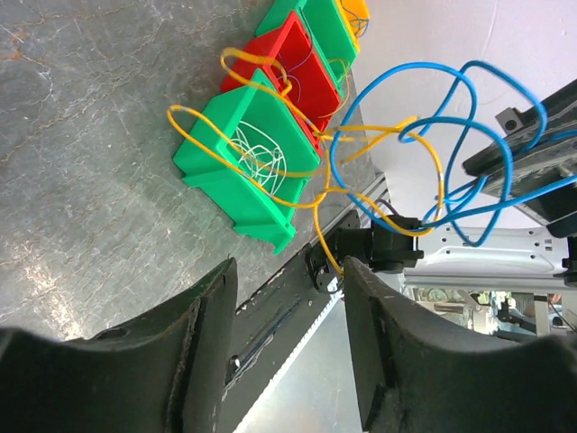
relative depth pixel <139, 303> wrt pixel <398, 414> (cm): 25.3
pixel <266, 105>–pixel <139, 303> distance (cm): 24.3
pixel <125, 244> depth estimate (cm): 31.6
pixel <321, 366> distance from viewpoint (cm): 56.6
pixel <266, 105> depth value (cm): 39.3
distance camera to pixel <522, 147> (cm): 14.9
